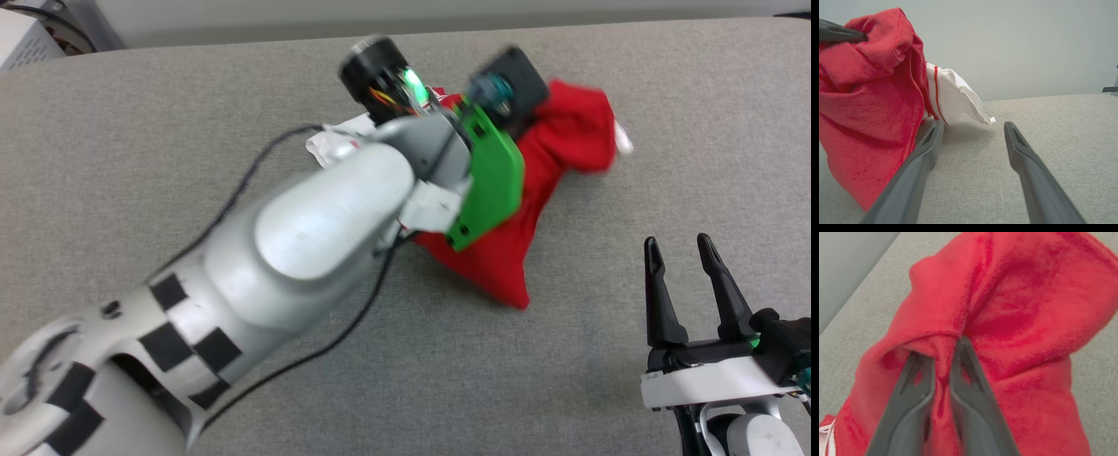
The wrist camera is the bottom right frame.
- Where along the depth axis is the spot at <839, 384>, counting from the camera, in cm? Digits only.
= 29.1
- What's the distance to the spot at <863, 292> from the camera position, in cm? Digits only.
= 35.8
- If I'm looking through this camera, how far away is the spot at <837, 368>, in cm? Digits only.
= 30.3
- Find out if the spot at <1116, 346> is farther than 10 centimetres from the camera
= Yes.
